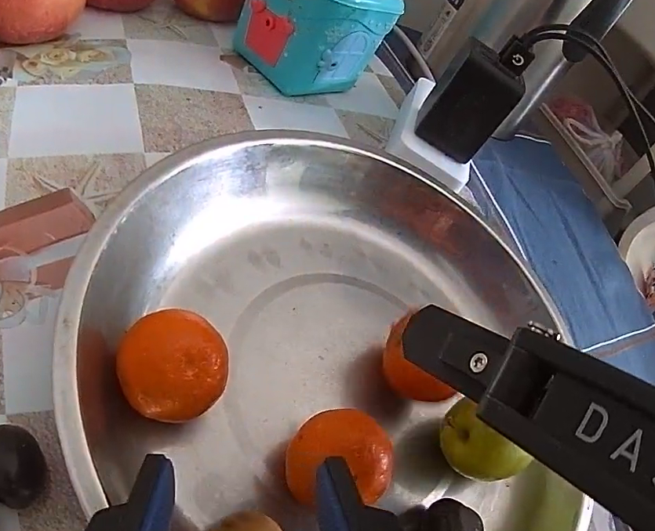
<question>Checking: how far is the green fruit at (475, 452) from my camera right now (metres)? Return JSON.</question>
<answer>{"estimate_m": 0.169}</answer>
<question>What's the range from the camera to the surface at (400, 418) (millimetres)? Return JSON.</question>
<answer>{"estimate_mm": 195}</answer>
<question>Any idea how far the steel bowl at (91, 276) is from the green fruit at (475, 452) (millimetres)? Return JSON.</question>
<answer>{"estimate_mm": 151}</answer>
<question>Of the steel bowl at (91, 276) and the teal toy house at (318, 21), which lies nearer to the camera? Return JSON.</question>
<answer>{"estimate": "steel bowl"}</answer>
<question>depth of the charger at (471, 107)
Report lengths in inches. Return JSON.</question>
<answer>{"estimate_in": 10.0}</answer>
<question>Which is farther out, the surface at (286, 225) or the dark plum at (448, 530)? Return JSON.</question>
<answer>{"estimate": "surface at (286, 225)"}</answer>
